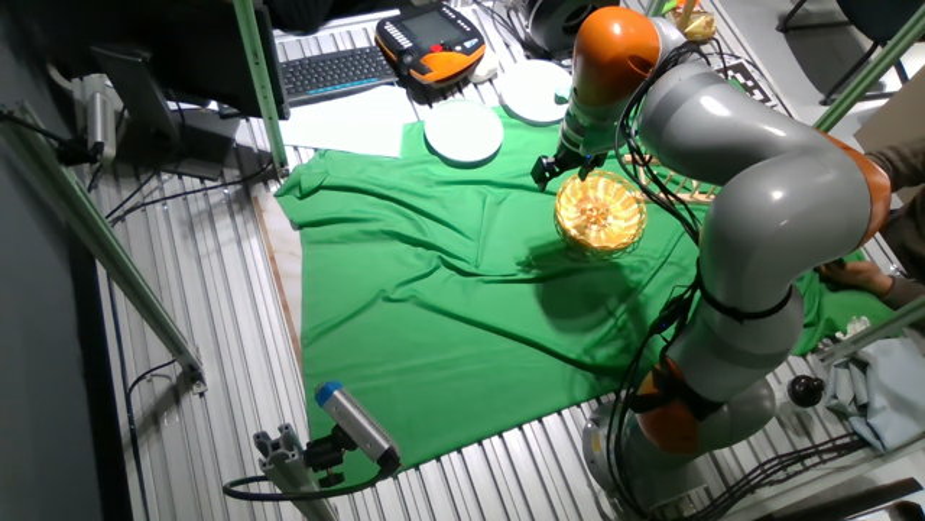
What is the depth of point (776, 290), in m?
0.754
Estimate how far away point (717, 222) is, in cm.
74.0
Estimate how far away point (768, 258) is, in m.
0.714
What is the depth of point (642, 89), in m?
1.012
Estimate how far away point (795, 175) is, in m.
0.718
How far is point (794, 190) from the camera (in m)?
0.706
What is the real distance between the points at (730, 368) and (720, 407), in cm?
7.2
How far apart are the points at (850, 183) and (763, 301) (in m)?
0.159
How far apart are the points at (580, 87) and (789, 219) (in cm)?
45.4
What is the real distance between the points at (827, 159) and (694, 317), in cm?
27.9
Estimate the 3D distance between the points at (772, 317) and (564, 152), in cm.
53.5
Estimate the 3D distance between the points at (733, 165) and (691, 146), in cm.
5.8
